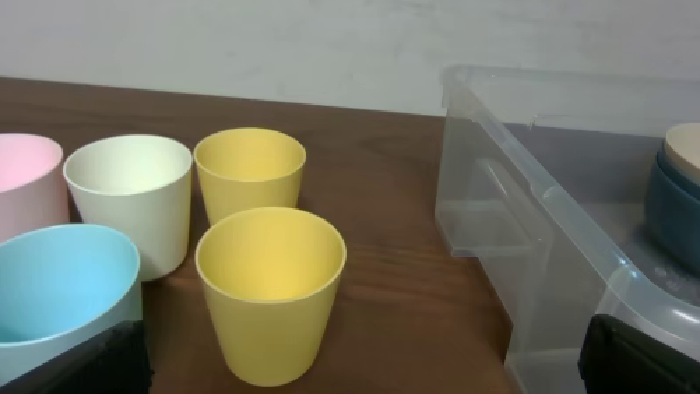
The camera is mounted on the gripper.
### Is the spot at pixel column 458, row 179 nearer to the camera than the spot at pixel column 197, row 28, or the other way round?
Between the spot at pixel column 197, row 28 and the spot at pixel column 458, row 179, the one that comes first in depth is the spot at pixel column 458, row 179.

### Estimate how far from the lens the spot at pixel column 685, row 257 is.
Along the camera's viewing axis, the spot at pixel column 685, row 257 is 36.6 cm out.

### If I'm looking through this camera, how far away is the spot at pixel column 373, row 282?
The z-distance from the camera to the spot at pixel column 373, row 282 is 34.5 cm.

### In this picture, how far from the camera is the spot at pixel column 414, row 199?
The z-distance from the camera to the spot at pixel column 414, row 199 is 44.5 cm.

### Distance between the spot at pixel column 373, row 282 and the spot at pixel column 197, row 28 please
The spot at pixel column 373, row 282 and the spot at pixel column 197, row 28 are 39.3 cm apart.

### What's the depth to the spot at pixel column 350, row 119?
The photo places the spot at pixel column 350, row 119 at a depth of 58.0 cm.

### Tell me how far into the scene the spot at pixel column 125, row 246 sits, measured from the camera.
Seen from the camera, the spot at pixel column 125, row 246 lies at a depth of 23.1 cm.

### Distance, the spot at pixel column 350, row 119 to the spot at pixel column 125, row 246?
The distance from the spot at pixel column 350, row 119 to the spot at pixel column 125, row 246 is 38.7 cm.

